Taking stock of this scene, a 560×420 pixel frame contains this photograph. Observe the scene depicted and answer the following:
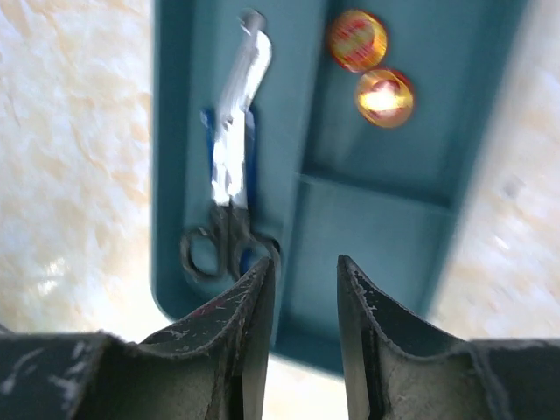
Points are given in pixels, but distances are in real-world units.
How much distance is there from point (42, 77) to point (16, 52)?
22 mm

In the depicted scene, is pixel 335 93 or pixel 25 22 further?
pixel 25 22

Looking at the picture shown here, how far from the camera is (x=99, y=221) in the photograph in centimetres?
26.9

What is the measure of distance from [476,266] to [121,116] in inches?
8.71

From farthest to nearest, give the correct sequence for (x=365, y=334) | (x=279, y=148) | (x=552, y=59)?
(x=279, y=148)
(x=552, y=59)
(x=365, y=334)

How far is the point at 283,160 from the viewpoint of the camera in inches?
8.19

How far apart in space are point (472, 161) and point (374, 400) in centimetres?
13.2

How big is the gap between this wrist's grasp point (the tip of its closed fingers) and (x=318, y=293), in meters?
0.09

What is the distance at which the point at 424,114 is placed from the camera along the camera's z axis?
0.577ft

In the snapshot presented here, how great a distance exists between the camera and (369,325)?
0.08 metres

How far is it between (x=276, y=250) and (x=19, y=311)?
24.8cm

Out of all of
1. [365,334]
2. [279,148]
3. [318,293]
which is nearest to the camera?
[365,334]

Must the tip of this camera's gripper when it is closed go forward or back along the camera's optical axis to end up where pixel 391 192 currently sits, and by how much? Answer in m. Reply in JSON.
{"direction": "forward", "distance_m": 0.043}

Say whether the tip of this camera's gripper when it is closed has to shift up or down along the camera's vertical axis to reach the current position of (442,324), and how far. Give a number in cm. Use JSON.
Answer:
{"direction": "down", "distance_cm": 4.4}

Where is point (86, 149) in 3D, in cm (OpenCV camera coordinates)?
(-12.3, -3.9, 25.3)

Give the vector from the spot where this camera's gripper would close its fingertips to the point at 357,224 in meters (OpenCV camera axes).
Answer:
(0.032, -0.014, 0.057)

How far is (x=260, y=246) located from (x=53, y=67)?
0.17 meters

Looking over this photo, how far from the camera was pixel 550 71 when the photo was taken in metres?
0.15

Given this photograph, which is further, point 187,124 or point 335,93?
point 187,124

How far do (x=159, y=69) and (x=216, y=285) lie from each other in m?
0.13

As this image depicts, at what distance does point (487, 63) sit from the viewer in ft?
0.48

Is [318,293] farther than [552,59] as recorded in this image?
Yes

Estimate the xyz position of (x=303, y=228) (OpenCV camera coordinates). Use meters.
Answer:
(0.014, 0.011, 0.217)

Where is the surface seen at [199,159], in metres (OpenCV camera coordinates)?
(-0.046, -0.029, 0.225)

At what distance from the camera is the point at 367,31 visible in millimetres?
169

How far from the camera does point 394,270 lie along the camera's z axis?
206 millimetres

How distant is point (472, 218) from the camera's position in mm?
184
